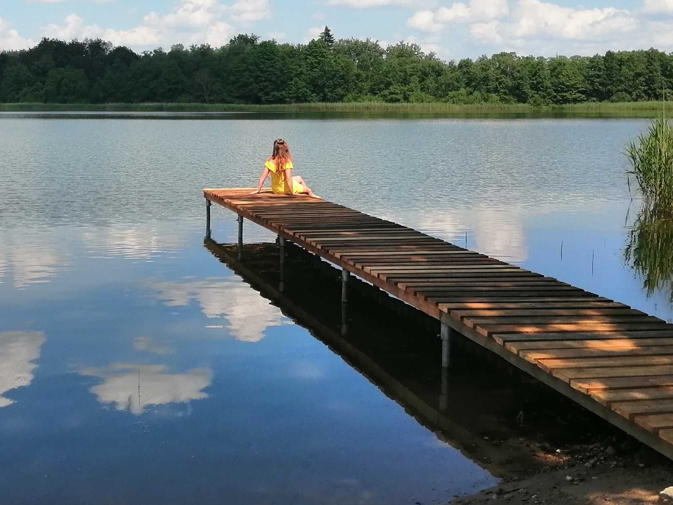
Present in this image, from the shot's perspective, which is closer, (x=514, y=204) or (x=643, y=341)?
(x=643, y=341)

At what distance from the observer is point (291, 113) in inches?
3106

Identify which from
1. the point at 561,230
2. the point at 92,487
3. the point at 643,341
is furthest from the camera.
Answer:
the point at 561,230

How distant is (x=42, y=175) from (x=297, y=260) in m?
13.1

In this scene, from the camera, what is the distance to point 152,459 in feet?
22.4

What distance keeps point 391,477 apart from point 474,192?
55.1 ft

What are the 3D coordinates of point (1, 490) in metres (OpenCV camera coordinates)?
(-2.11, 1.51, 6.22)

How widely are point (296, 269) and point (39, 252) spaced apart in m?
3.91

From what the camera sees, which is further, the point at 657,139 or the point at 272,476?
the point at 657,139

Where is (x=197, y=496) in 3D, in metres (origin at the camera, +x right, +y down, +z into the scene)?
(-0.87, 1.51, 6.25)

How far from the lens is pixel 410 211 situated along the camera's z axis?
19.7 meters

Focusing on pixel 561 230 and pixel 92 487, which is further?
pixel 561 230

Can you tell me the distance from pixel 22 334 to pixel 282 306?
333 cm

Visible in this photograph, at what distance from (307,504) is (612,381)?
2.07m

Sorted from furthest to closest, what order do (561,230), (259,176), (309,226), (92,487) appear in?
(259,176) > (561,230) > (309,226) > (92,487)

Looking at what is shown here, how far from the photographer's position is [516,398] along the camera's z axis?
329 inches

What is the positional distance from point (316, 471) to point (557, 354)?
1.91m

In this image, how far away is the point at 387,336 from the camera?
424 inches

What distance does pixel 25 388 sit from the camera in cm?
833

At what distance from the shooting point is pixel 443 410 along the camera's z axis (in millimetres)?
8171

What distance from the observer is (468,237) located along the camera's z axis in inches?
657

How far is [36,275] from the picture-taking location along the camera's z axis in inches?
519

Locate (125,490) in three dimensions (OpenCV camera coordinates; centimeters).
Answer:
(-133, 150, 629)
